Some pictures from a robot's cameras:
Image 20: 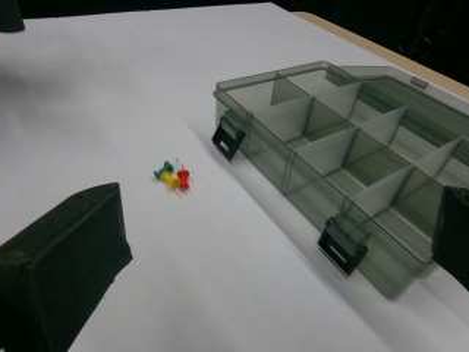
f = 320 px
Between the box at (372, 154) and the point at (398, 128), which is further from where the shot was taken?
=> the point at (398, 128)
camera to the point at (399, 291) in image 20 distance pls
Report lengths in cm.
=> 16.5 centimeters
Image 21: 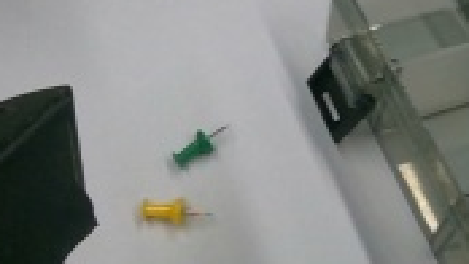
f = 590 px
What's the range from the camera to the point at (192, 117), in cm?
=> 22.0 centimeters
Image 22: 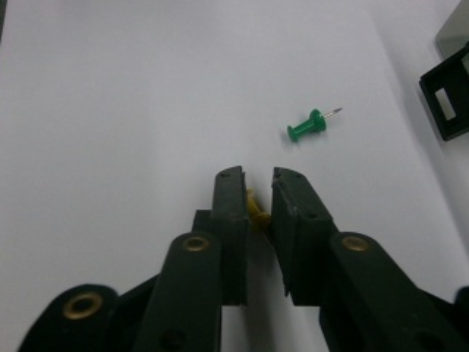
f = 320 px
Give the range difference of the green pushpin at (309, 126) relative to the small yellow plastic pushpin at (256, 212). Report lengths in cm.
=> 2.2 centimeters
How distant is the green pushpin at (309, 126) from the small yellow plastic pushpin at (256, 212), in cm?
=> 4.3 centimeters
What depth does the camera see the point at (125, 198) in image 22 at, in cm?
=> 11.8 centimeters
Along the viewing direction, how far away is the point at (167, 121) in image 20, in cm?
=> 28.9 centimeters
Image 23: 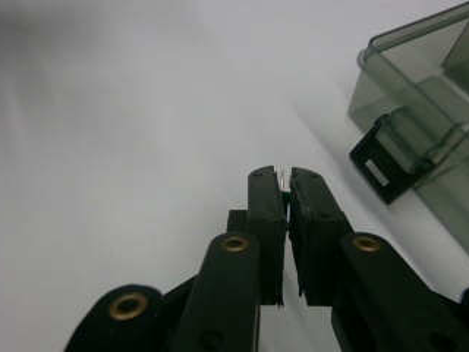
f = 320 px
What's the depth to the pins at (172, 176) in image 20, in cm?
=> 23.1 centimeters
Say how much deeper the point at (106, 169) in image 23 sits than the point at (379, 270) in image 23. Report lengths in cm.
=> 8.9 centimeters
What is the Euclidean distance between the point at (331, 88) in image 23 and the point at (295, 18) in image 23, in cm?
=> 6.3 centimeters
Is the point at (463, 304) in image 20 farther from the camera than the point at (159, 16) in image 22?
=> yes
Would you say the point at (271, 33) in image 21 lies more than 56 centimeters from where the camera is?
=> no
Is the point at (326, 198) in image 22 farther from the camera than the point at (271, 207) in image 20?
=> no
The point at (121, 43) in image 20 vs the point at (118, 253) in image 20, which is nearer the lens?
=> the point at (118, 253) in image 20
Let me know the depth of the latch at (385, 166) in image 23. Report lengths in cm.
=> 12.1 centimeters
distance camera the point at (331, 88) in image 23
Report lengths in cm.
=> 16.4 centimeters
